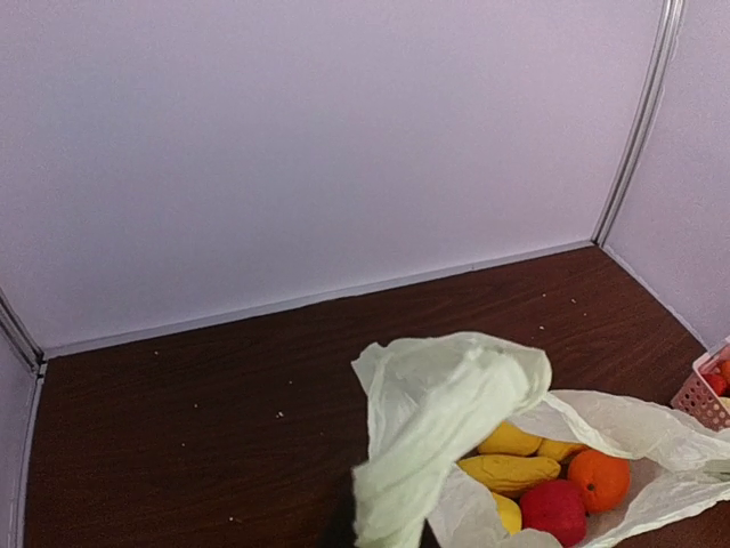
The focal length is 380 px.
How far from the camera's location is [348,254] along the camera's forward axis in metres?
0.587

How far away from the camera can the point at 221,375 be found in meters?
0.471

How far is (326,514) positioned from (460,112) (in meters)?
0.536

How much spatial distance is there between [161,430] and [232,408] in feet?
0.316

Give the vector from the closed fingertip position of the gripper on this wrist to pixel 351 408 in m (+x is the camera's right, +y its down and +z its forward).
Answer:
(-0.029, 0.096, 0.359)

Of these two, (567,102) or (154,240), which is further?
(567,102)

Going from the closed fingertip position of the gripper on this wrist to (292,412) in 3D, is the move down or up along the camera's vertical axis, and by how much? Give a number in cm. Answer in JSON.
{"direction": "down", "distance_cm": 10.0}

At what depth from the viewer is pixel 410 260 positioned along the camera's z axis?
643 mm

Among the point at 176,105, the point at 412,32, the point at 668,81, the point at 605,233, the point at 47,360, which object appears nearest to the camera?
the point at 176,105

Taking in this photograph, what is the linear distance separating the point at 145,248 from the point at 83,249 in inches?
3.59

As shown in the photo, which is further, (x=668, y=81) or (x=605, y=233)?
(x=605, y=233)

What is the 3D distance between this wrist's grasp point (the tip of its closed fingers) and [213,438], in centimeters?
38.1

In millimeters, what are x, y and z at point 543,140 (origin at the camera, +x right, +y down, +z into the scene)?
(290, -249, 588)

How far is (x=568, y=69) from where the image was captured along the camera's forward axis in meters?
0.511

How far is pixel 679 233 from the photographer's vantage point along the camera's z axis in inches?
24.51

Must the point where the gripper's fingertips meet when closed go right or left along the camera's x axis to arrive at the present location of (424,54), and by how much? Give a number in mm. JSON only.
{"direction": "right", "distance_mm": 64}

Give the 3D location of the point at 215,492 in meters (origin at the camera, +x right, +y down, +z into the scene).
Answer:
(-0.172, 0.223, 0.350)

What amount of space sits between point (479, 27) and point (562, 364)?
1.616ft

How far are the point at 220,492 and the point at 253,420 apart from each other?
0.325 feet

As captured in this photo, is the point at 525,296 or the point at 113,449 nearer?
the point at 113,449

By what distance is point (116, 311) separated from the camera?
486 millimetres

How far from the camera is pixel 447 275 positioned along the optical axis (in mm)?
663

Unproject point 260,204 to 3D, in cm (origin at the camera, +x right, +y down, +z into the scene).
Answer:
(-15.0, -10.6, 48.4)

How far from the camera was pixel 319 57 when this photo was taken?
393mm

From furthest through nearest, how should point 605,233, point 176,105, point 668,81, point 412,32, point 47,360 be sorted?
1. point 605,233
2. point 668,81
3. point 47,360
4. point 412,32
5. point 176,105

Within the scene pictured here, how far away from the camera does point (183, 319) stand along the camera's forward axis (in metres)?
0.541

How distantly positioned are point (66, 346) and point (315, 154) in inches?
19.24
